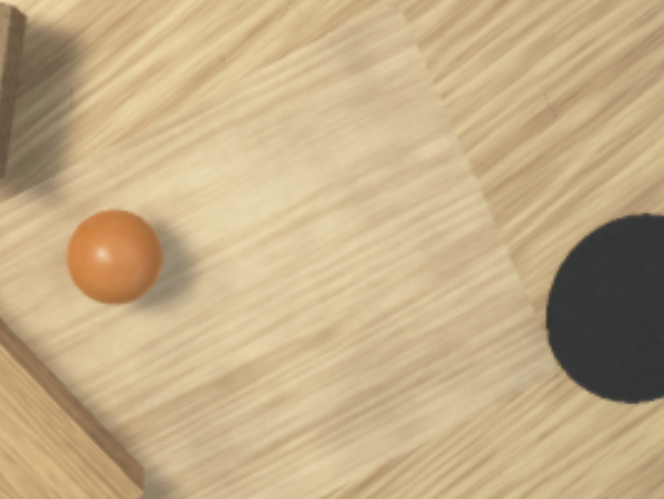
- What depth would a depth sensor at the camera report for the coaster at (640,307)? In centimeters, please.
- about 48 cm
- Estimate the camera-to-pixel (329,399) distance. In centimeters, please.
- about 45 cm
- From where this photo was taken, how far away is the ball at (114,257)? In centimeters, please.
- about 38 cm
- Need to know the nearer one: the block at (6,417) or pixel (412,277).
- the block at (6,417)
